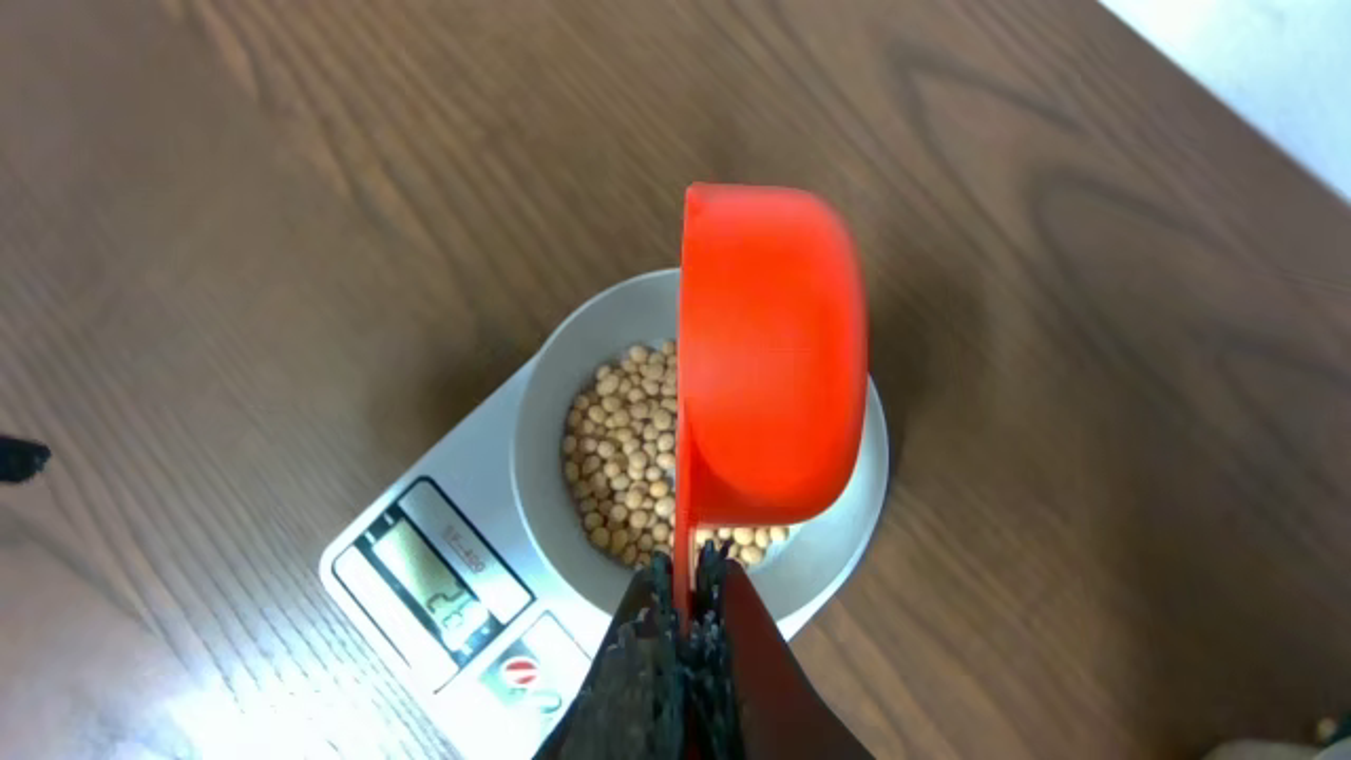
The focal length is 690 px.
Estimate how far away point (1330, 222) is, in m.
0.332
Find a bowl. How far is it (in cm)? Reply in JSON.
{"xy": [625, 317], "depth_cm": 24.2}
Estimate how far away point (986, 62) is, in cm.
34.6
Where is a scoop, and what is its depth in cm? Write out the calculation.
Pixel: (771, 387)
Opposite edges: (677, 401), (863, 406)
Size in pixels = sqrt((863 - 677)^2 + (406 - 401)^2) = 186 px
True size: about 2.6 cm
Distance = focal length * true size / size in pixels = 690 * 2.6 / 186 = 9.6 cm
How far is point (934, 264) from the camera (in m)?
0.323
